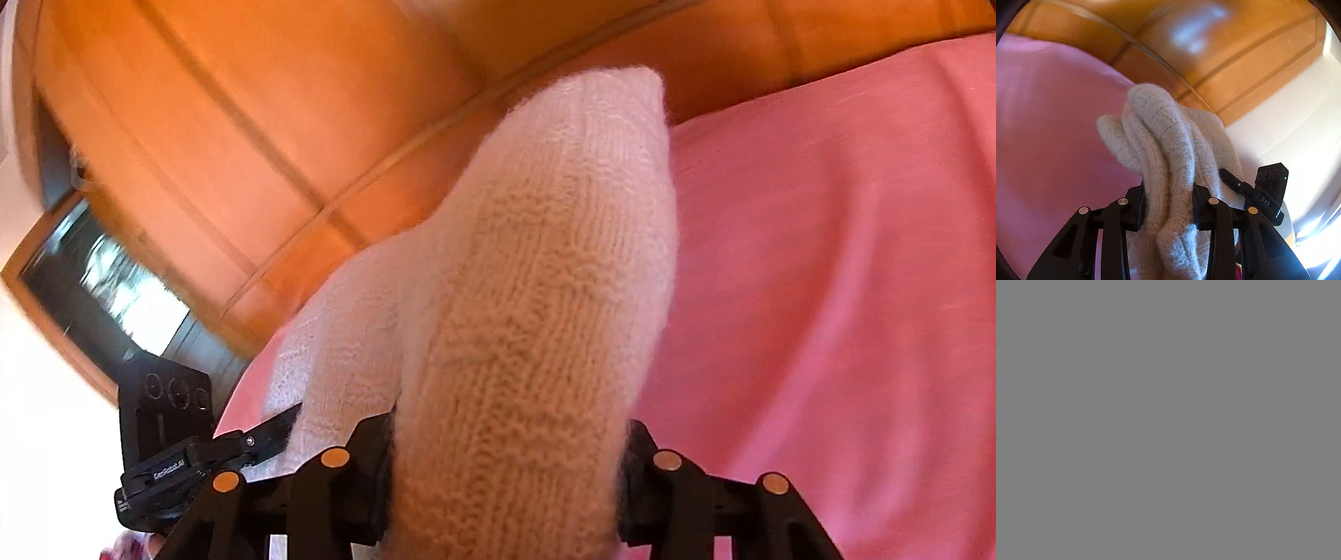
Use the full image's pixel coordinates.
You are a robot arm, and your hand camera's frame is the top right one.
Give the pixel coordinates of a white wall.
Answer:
[1287,118]

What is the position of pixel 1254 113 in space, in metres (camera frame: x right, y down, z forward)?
(0.771, -0.269, 0.989)

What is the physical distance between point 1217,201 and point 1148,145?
0.064m

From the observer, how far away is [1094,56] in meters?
0.310

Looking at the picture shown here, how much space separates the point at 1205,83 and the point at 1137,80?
0.334 metres

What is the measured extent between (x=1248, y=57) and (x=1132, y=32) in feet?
1.780

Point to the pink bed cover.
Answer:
(1050,118)

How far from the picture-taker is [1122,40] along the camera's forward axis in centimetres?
30.3

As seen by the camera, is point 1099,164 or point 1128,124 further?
point 1099,164

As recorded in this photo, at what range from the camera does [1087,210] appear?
6.4 cm

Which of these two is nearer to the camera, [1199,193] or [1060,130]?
[1199,193]

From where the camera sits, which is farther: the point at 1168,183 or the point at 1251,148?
the point at 1251,148

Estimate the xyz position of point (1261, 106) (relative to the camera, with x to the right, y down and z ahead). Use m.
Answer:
(0.840, -0.335, 0.938)

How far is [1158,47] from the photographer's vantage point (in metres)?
0.370

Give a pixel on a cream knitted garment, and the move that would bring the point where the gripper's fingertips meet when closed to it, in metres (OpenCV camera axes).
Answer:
[1160, 129], offset (-0.006, -0.045, -0.032)

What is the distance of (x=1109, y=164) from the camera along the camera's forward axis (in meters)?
0.205

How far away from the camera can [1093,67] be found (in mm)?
291

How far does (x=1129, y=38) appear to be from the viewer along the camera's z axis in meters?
0.306

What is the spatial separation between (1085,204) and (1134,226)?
122 mm

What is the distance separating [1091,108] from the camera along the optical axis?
0.233m
